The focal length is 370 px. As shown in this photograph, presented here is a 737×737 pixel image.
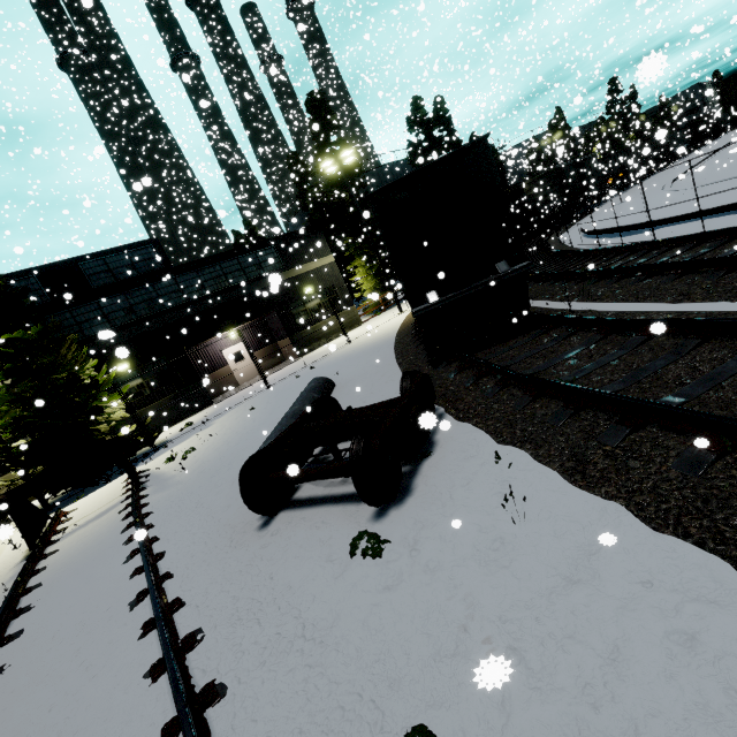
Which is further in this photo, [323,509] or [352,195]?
[352,195]

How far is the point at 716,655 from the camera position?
2.05 m

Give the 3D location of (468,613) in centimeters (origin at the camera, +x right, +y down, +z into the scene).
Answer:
(79, 193, 291)

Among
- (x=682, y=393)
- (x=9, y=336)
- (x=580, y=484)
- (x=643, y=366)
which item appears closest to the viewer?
(x=580, y=484)

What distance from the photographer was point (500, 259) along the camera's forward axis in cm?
889

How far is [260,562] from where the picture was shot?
4707mm

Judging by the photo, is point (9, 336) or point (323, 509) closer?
point (323, 509)

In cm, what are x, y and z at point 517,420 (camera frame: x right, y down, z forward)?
(209, 74, 517)

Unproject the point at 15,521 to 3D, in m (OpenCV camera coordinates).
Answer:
(-8.75, 3.78, 9.13)

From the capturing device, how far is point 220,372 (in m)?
23.4

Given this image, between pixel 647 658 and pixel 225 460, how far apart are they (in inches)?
368

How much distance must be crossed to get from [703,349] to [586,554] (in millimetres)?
3647

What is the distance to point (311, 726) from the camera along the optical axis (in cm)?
253

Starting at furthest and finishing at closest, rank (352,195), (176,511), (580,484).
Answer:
(352,195), (176,511), (580,484)

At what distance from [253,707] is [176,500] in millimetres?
6365

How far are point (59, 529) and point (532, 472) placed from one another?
11977 millimetres

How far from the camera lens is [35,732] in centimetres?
349

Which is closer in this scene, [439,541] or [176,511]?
[439,541]

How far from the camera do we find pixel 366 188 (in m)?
40.0

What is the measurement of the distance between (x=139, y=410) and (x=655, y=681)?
71.0 ft

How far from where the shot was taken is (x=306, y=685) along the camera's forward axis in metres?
2.83

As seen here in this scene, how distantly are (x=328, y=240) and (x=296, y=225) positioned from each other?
34.2 ft

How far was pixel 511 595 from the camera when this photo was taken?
2.88 m
